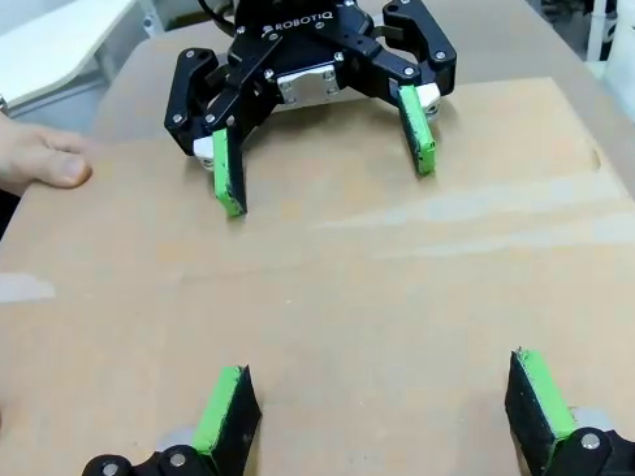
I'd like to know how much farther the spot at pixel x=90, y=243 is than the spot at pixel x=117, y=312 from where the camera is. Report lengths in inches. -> 1.3
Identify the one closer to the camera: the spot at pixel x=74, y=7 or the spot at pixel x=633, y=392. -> spot at pixel x=633, y=392
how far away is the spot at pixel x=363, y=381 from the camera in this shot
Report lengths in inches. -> 5.9
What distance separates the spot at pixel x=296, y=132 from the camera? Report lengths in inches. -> 10.4
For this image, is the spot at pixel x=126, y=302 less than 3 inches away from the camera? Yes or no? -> No
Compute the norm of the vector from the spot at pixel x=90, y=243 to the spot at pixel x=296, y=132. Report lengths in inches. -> 5.1
